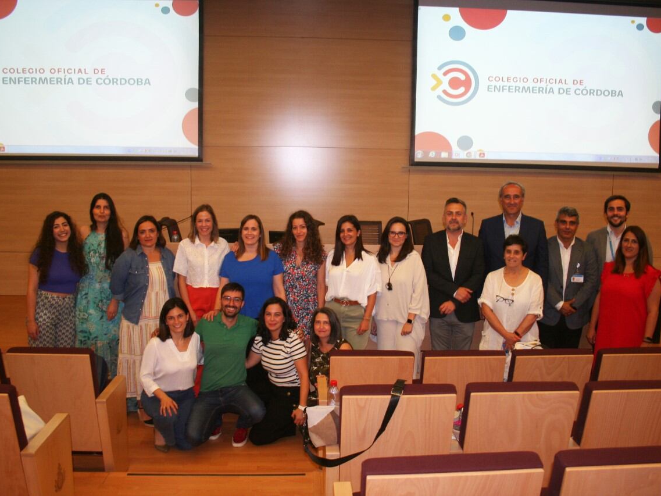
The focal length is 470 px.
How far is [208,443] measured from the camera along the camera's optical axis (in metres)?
3.00

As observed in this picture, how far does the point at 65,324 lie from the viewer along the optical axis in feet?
10.8

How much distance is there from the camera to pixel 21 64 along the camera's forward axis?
5743 millimetres

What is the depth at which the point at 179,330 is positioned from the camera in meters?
2.92

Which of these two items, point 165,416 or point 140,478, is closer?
point 140,478

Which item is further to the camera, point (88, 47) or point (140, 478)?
point (88, 47)

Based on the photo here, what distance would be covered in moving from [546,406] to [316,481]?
1.28 meters

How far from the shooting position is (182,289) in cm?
340

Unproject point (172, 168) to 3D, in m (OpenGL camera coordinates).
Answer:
(-2.05, 1.03, -6.13)

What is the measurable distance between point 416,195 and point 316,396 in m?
3.84

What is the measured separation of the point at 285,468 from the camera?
267 cm

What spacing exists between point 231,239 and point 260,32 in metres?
3.25

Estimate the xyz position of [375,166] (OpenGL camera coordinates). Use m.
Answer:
(0.60, 1.08, -6.20)

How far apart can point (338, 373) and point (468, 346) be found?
1.58 metres

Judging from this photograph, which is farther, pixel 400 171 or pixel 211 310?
pixel 400 171

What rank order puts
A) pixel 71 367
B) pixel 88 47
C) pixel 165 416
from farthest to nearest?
1. pixel 88 47
2. pixel 165 416
3. pixel 71 367

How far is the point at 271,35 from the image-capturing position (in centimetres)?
595

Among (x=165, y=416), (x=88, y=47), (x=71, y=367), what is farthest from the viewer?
(x=88, y=47)

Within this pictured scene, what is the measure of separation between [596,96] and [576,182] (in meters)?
1.11

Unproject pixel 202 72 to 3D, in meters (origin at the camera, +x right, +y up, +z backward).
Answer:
(-1.59, 2.17, -5.84)

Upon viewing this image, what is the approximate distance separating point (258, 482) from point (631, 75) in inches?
255

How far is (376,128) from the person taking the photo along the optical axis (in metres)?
6.14

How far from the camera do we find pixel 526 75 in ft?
19.3
